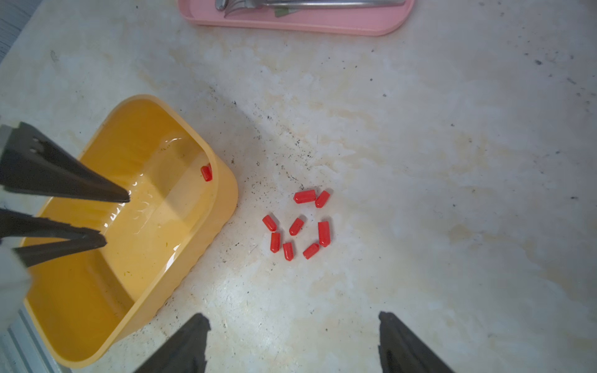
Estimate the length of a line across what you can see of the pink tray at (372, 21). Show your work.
Physical size ≈ 27.7 cm
Opposite edges: (184, 17), (406, 17)
Size in the image = 406 - 184 = 222 px
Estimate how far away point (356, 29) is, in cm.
22.9
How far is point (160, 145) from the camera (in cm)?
27.5
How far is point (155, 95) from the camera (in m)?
0.295
